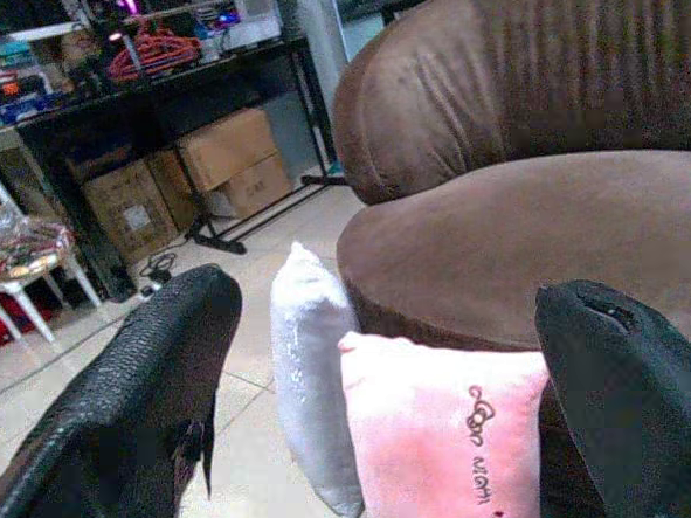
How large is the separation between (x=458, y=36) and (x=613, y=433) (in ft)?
3.18

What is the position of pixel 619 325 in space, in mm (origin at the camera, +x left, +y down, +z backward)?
(-42, 10, -73)

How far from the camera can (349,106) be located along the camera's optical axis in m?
0.89

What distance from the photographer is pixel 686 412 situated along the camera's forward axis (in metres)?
0.06

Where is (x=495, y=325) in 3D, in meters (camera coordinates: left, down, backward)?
(-0.176, 0.079, -0.559)

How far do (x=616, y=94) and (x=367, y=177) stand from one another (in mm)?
455

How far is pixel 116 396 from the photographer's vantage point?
0.199 ft

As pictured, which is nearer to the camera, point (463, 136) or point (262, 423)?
point (463, 136)

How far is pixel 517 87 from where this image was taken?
2.945 feet

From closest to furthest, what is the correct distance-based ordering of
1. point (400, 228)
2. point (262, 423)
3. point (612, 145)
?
point (400, 228), point (612, 145), point (262, 423)

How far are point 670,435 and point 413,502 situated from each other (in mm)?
566

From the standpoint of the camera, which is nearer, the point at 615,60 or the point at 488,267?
the point at 488,267

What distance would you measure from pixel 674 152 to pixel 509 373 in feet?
1.83

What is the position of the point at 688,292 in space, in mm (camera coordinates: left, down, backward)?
(-350, 35, -482)

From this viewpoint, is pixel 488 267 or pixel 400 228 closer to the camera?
pixel 488 267

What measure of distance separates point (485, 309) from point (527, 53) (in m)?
0.56

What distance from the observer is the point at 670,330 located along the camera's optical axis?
2.79 inches

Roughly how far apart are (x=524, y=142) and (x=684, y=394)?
95.8 centimetres

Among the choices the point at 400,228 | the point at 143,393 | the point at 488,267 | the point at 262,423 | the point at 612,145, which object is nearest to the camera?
the point at 143,393

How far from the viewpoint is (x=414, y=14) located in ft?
3.08

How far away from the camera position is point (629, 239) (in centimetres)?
55.8

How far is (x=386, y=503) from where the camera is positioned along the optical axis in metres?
0.60

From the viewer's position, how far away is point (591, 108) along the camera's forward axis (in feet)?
2.77
